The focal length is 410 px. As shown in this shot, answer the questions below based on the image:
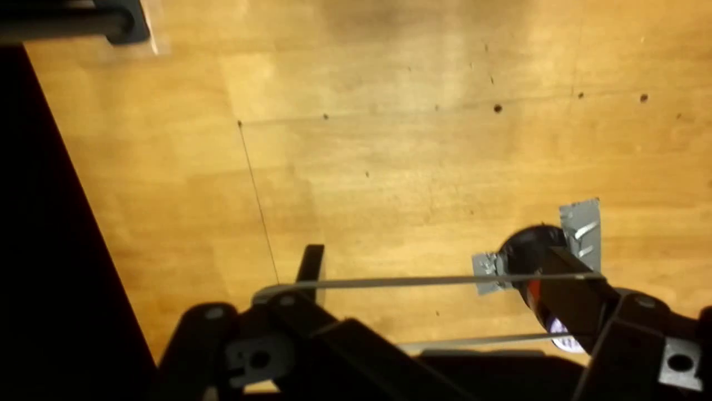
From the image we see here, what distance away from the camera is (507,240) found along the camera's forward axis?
53.6cm

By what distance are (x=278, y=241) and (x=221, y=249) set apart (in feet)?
0.268

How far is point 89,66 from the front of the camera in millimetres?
458

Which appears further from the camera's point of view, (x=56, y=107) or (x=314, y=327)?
(x=56, y=107)

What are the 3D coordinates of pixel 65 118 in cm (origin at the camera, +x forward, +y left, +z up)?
(48.6, 34.9, 10.1)

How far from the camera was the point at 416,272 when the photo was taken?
1.846 ft

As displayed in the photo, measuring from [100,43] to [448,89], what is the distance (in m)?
0.385

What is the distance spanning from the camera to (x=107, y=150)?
0.503 m

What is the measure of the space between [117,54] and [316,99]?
0.224 meters

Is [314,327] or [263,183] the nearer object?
[314,327]

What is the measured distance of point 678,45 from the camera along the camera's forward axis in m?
0.427

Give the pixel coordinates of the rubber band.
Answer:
[400, 283]

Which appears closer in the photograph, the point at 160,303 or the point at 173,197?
the point at 173,197

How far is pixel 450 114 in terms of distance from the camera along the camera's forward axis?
0.468 meters

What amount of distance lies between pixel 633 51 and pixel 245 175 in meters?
0.457

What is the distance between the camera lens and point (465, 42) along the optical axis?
0.434 meters

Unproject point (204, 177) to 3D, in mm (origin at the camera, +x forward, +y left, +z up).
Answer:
(514, 194, 31)

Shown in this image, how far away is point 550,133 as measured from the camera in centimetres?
47.4
